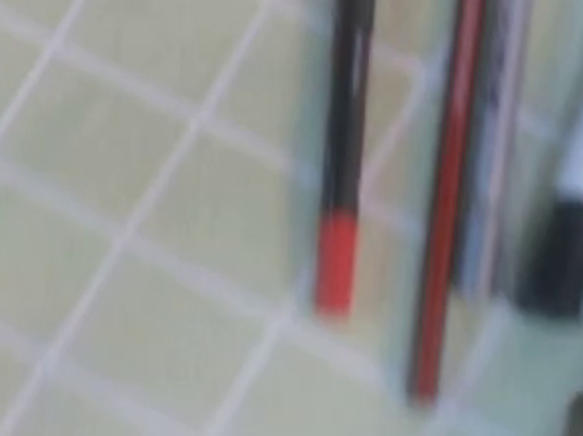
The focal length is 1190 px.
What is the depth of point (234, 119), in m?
0.325
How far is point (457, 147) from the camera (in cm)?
31.4
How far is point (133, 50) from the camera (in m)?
0.334
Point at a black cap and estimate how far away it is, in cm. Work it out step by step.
Location: (564, 264)
Edges: (547, 314), (581, 202)
Apparent span = sqrt((581 - 547)**2 + (314 - 202)**2) = 117 px
Real span ~ 2.9 cm
Depth = focal length * real span / apparent span = 1190 * 2.9 / 117 = 29.5 cm
